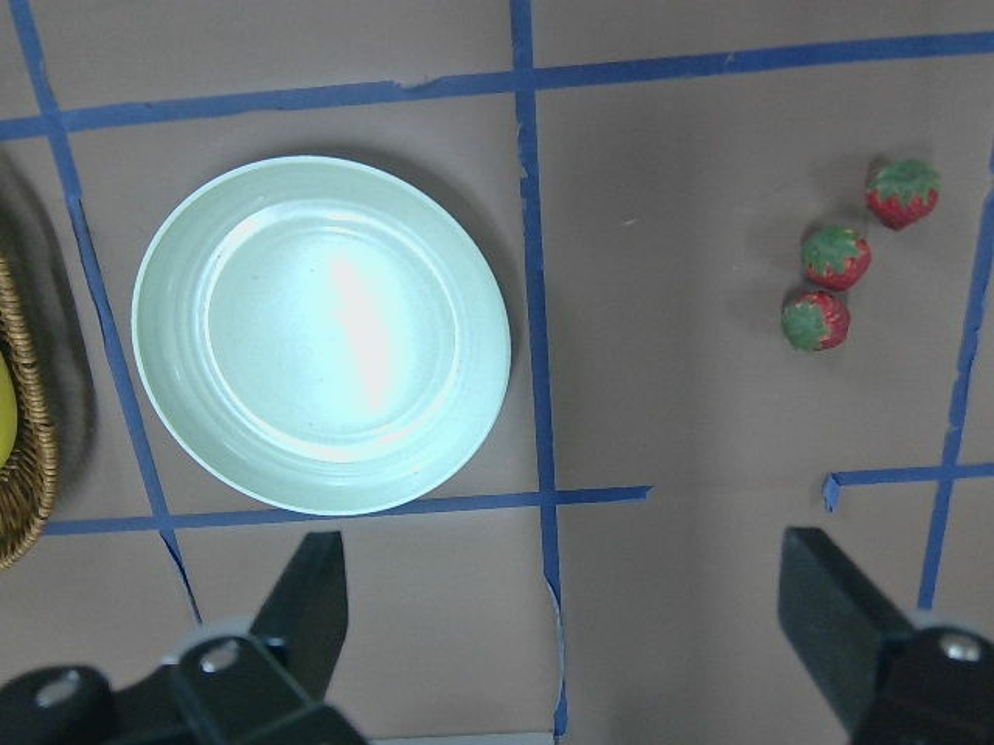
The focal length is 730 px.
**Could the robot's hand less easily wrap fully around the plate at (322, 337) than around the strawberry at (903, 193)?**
yes

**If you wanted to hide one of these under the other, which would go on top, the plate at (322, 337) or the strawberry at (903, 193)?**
the plate

